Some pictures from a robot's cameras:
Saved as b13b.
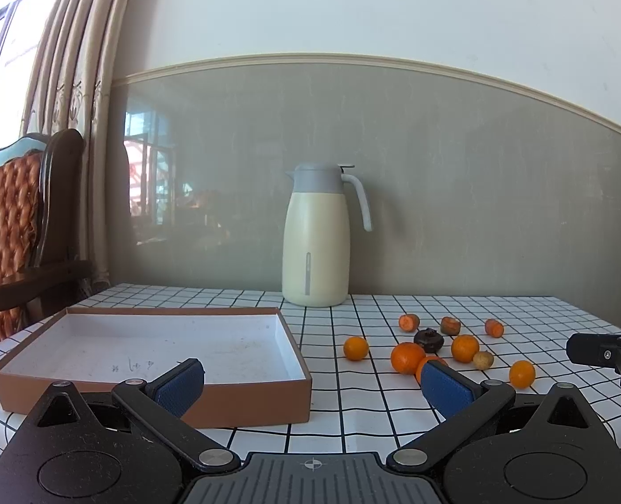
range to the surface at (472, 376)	35.4 cm
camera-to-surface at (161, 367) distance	34.9 cm
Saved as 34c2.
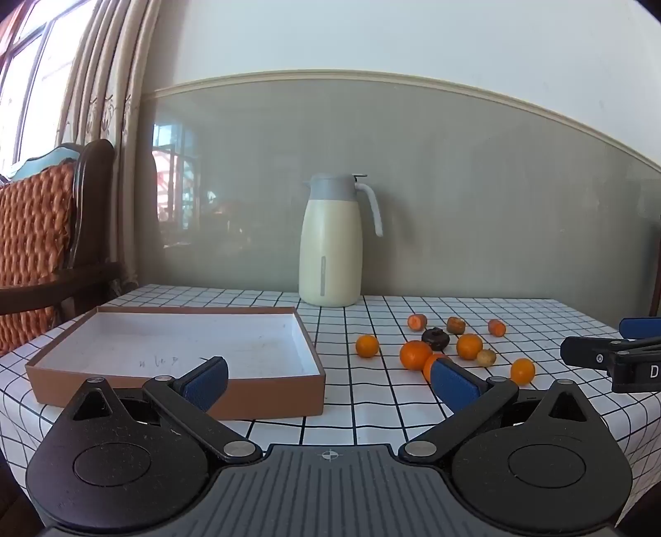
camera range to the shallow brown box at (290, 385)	26.7 cm
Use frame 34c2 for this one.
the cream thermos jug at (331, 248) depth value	60.6 cm
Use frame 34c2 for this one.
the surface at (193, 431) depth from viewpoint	6.4 cm
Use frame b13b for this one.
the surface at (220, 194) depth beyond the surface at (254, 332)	29.4 cm
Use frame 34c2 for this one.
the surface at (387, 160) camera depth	70.4 cm
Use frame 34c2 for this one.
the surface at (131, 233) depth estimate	72.0 cm
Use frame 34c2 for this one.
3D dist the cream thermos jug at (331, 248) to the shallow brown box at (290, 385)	37.7 cm
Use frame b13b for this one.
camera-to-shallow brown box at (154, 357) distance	37.2 cm
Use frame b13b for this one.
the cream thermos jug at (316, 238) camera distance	61.0 cm
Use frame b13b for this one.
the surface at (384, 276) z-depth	75.8 cm
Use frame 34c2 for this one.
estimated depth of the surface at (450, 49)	63.8 cm
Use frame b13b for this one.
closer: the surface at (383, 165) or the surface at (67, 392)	the surface at (67, 392)
